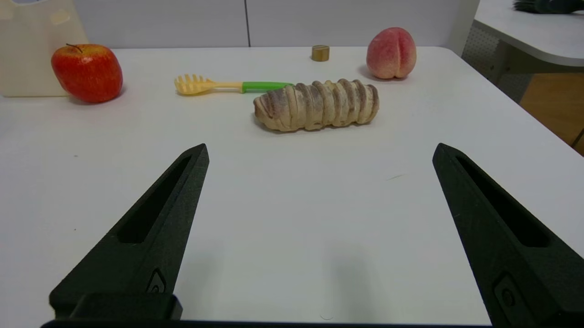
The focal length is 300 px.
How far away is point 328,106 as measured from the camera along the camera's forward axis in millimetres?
335

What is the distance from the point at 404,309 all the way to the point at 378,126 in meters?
0.22

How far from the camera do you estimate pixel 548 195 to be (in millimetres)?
261

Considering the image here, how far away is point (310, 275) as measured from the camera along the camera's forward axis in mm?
204

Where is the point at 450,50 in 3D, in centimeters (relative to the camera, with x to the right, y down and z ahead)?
(29.6, -22.0, 56.0)

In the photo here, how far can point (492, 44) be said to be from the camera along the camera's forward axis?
825 mm

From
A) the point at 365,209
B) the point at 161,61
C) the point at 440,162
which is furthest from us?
the point at 161,61

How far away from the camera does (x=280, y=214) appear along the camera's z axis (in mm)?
248

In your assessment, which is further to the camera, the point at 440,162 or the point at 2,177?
the point at 2,177

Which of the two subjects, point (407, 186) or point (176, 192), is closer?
point (176, 192)

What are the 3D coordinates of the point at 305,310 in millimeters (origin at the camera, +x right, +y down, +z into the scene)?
(7, 91, 185)

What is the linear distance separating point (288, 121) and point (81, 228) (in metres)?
0.22

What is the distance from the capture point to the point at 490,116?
37.1 cm

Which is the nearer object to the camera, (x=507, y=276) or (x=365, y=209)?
(x=507, y=276)

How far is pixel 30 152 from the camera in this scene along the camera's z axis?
1.058 feet

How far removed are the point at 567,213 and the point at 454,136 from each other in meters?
0.13

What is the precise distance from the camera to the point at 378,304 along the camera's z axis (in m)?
0.19

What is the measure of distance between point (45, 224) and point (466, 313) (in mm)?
321

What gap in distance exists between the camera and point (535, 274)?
0.06m

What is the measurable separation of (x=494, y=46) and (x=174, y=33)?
33.06 inches

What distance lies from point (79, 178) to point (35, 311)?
138 mm

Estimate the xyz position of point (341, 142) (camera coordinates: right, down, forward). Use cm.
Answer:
(5.3, -2.6, 32.9)

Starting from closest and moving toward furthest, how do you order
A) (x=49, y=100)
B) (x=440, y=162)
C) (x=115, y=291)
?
(x=115, y=291) → (x=440, y=162) → (x=49, y=100)
